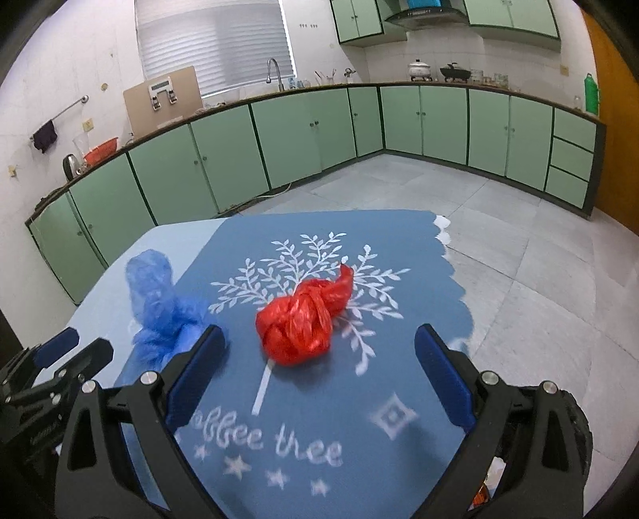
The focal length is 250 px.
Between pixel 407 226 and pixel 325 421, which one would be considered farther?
pixel 407 226

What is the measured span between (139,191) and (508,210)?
87.83 inches

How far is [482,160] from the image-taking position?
151.6 centimetres

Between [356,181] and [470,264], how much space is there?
1.116m

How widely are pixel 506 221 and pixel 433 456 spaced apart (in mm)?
1427

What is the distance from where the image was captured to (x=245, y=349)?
188 mm

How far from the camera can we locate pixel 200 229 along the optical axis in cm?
38.4

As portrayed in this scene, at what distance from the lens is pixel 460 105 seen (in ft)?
4.554

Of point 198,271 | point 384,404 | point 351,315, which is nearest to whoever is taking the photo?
point 384,404

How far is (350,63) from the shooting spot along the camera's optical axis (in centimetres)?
206.6

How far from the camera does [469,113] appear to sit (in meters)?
1.370

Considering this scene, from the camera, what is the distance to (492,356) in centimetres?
56.9

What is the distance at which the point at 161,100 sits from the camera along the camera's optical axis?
108.9 centimetres

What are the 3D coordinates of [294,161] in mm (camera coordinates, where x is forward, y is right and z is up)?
(1727, -198, 752)

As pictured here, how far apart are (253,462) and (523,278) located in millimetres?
1101

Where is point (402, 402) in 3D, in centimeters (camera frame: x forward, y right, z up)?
(12.9, 5.1, -8.9)

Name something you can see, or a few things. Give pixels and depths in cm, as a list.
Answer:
- knotted red plastic bag [303,324]: 15.5 cm
- grey tiled floor [519,248]: 89.5 cm
- blue bag [159,304]: 15.6 cm
- darker cloth [319,420]: 13.4 cm

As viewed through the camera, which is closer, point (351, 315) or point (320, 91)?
point (351, 315)
